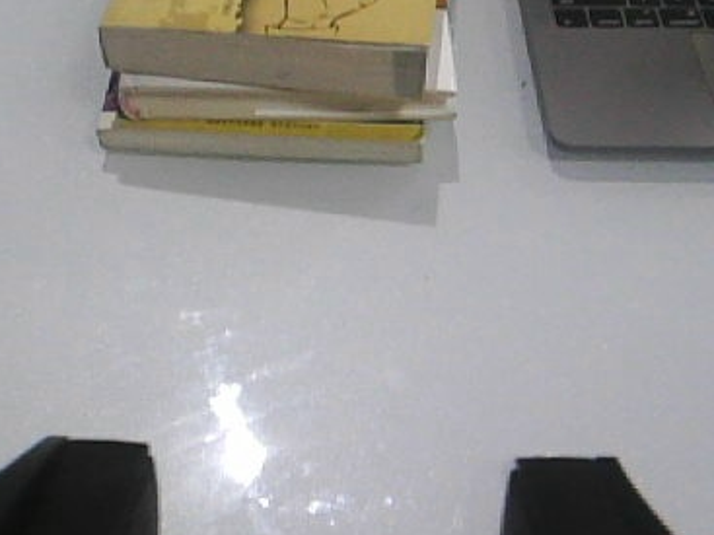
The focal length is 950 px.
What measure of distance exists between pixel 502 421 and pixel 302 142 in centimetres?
16.3

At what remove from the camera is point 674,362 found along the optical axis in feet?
1.276

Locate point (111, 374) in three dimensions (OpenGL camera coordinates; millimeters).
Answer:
(-97, -42, -375)

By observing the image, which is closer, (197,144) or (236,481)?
(236,481)

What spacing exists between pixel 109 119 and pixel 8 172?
5.3 centimetres

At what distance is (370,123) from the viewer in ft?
1.471

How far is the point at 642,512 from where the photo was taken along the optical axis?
10.1 cm

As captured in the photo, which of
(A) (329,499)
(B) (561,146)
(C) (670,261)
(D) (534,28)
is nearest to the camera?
(A) (329,499)

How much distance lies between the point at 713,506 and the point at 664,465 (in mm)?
22

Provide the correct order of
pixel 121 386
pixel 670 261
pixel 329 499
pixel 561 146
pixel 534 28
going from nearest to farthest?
pixel 329 499 → pixel 121 386 → pixel 670 261 → pixel 561 146 → pixel 534 28

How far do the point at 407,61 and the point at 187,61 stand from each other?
97 mm

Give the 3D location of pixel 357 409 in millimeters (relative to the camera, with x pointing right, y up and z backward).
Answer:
(0, -55, -369)

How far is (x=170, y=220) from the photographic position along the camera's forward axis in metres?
0.428

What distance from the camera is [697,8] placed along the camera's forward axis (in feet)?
1.730

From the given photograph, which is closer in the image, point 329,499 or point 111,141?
point 329,499

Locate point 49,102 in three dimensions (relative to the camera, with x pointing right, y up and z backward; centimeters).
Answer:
(-15.2, 8.2, -47.5)

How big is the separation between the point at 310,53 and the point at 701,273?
19.5 centimetres

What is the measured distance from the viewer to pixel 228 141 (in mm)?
448

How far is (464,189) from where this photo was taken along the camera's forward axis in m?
0.448

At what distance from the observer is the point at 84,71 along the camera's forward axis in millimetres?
491

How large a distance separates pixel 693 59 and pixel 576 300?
172mm

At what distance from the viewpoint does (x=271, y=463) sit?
353 mm
